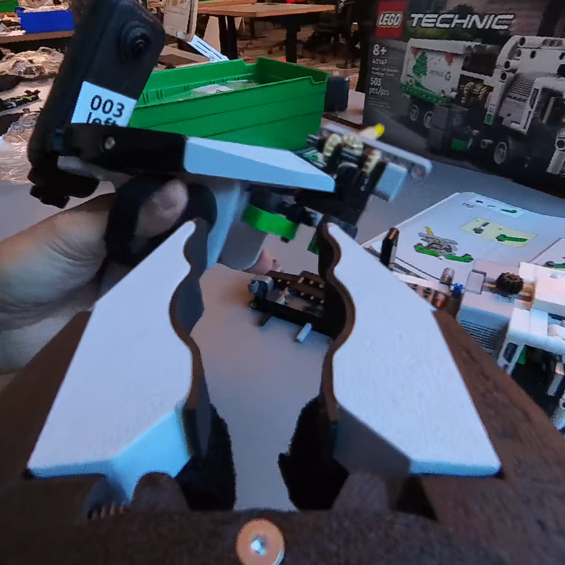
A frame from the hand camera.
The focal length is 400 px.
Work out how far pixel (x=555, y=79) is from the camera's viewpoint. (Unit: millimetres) 418 mm.
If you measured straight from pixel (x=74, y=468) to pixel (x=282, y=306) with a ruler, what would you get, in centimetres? 24.6 cm.
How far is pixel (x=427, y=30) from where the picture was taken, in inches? 18.9 in.
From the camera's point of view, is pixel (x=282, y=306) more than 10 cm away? Yep.
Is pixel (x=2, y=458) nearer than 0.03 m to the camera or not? Nope.
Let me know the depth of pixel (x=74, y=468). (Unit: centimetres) 6.2 cm.
